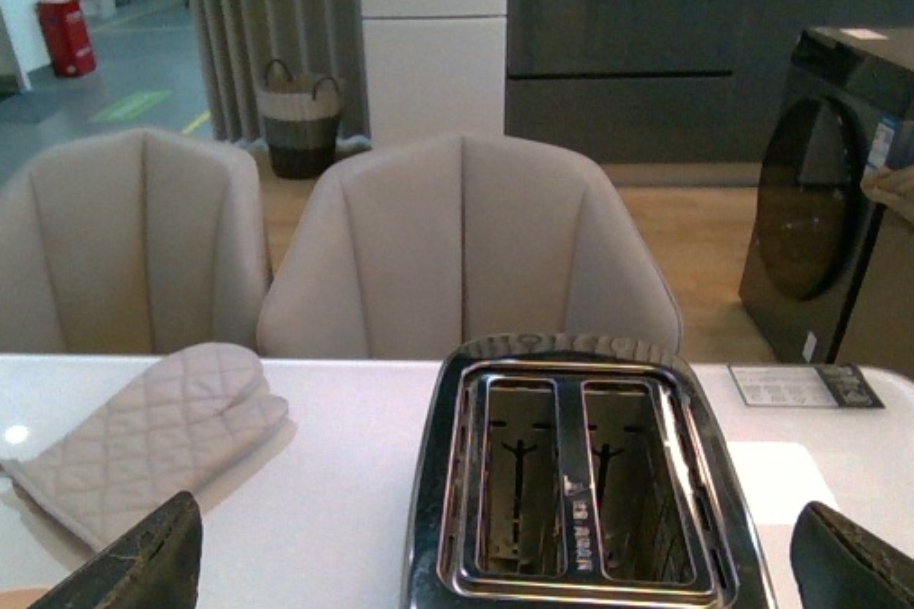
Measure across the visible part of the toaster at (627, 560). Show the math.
True size: about 14.9 cm
Opposite edges: (406, 560), (763, 560)
Size in pixels = 763 - 406 = 357 px
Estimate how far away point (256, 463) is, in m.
0.640
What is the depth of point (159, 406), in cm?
66.4
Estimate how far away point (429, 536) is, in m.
0.311
